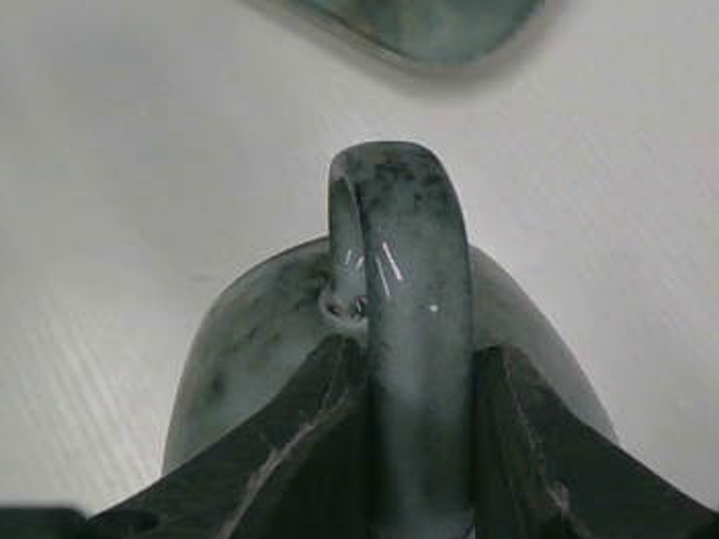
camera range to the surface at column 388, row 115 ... 364 mm
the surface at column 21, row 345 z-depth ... 360 mm
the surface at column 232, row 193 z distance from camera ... 364 mm
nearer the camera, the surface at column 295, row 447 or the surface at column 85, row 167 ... The surface at column 295, row 447
